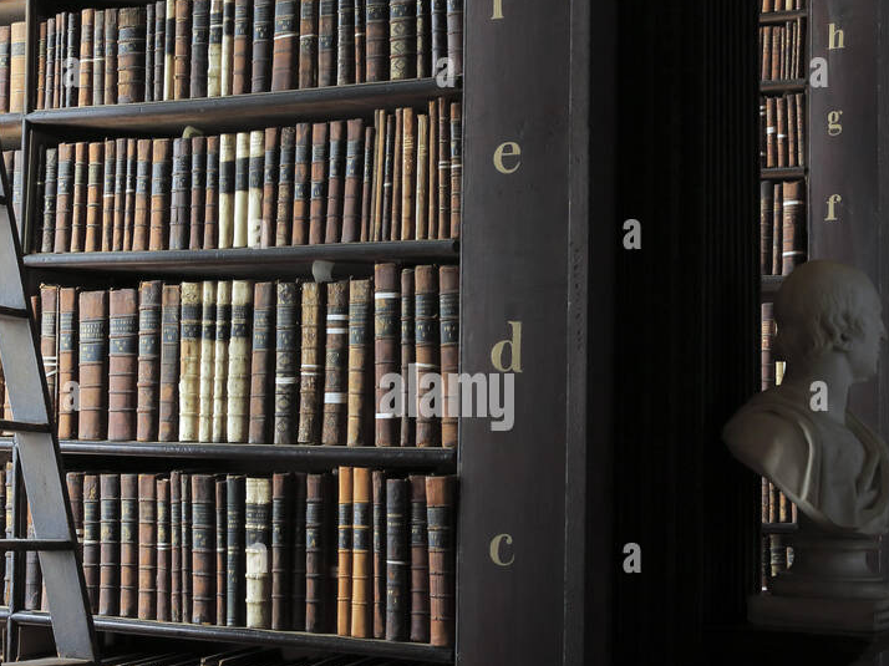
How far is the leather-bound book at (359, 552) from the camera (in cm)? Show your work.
Edges: (364, 468), (360, 637)
Real size: about 36.8 cm
Apparent size = sqrt((364 - 360)^2 + (637 - 468)^2) = 169 px
Focal length: about 1410 px
Distance from the camera = focal length * real size / apparent size = 1410 * 36.8 / 169 = 307.0 cm
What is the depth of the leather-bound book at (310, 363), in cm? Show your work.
Edges: (312, 281), (308, 445)
Real size: about 37.2 cm
Apparent size = sqrt((312 - 308)^2 + (445 - 281)^2) = 164 px
Distance from the camera = focal length * real size / apparent size = 1410 * 37.2 / 164 = 319.8 cm
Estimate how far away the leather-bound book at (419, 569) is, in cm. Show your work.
Edges: (419, 476), (419, 642)
Real size: about 35.0 cm
Apparent size = 642 - 476 = 166 px
Distance from the camera = focal length * real size / apparent size = 1410 * 35.0 / 166 = 297.3 cm
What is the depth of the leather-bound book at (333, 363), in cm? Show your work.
Edges: (338, 280), (334, 445)
Real size: about 37.0 cm
Apparent size = sqrt((338 - 334)^2 + (445 - 280)^2) = 165 px
Distance from the camera = focal length * real size / apparent size = 1410 * 37.0 / 165 = 316.2 cm
